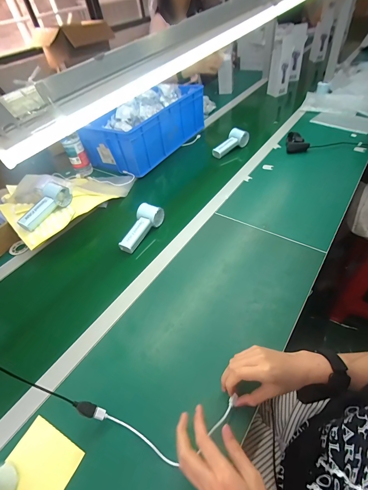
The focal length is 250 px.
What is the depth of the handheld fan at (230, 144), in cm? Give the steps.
Endpoints: (245, 131), (218, 159)
Actual span ≈ 14.4 cm
Span in the image = √((245 − 218)² + (159 − 131)²) = 39 px
Depth = focal length × actual span ÷ span in the image = 250 × 14.4 ÷ 39 = 92.3 cm
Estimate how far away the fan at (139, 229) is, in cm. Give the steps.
Endpoints: (154, 206), (128, 253)
Actual span ≈ 14.4 cm
Span in the image = √((154 − 128)² + (253 − 206)²) = 54 px
Depth = focal length × actual span ÷ span in the image = 250 × 14.4 ÷ 54 = 66.7 cm
